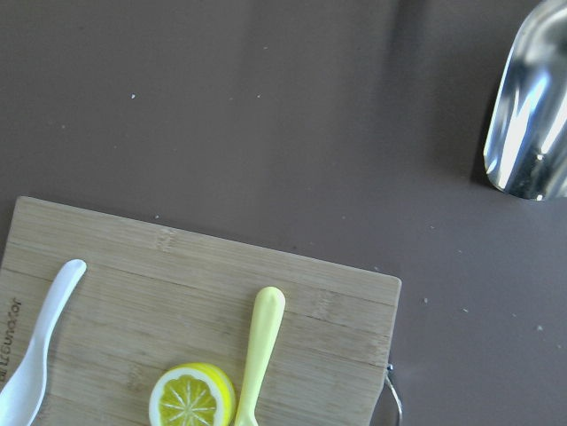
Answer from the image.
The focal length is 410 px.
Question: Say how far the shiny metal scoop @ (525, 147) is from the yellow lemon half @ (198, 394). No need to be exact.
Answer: about 29 centimeters

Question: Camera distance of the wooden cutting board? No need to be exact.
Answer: about 33 centimeters

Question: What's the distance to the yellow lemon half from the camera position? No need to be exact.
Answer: about 29 centimeters

